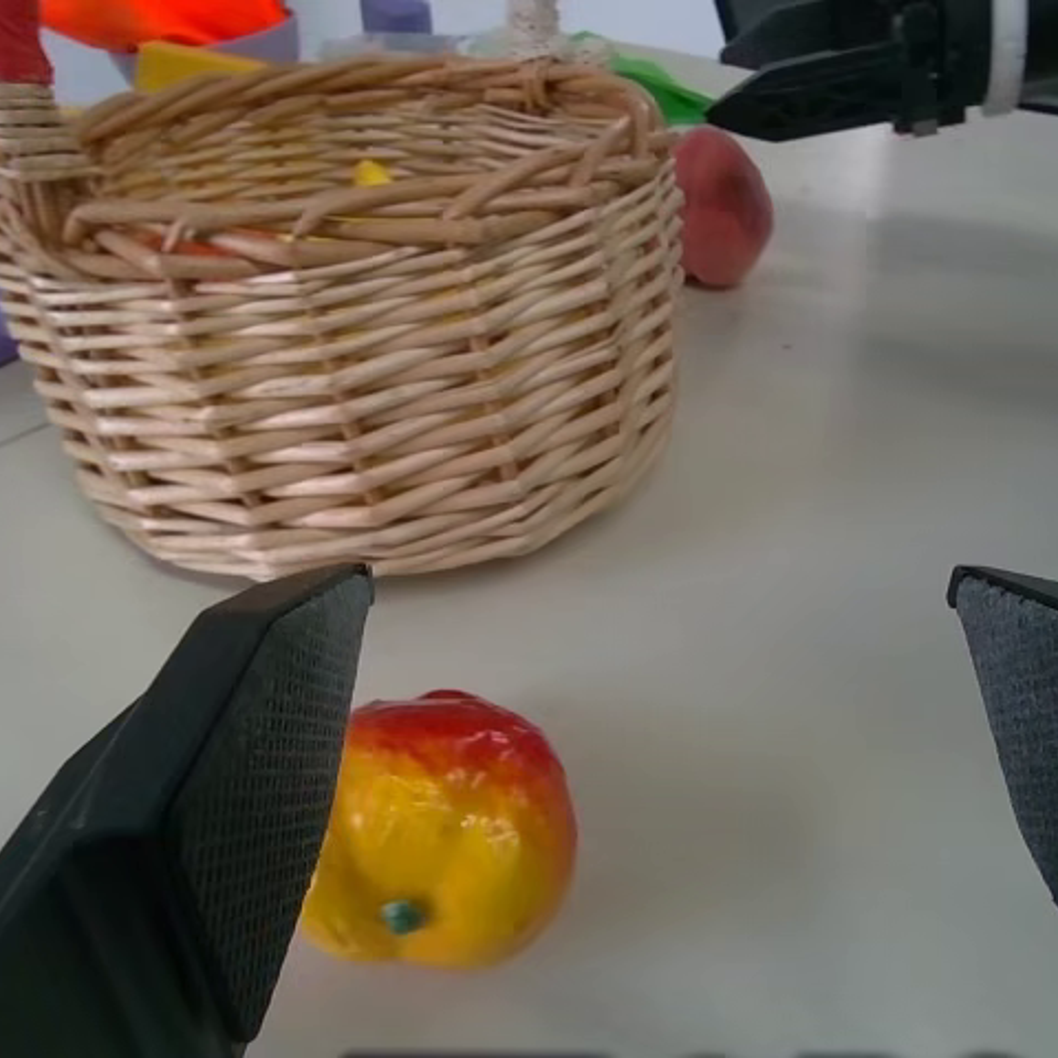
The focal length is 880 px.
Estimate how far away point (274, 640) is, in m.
0.077
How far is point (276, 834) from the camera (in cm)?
7.5
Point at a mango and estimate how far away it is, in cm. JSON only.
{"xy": [439, 829], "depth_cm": 14.1}
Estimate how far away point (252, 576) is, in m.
0.231
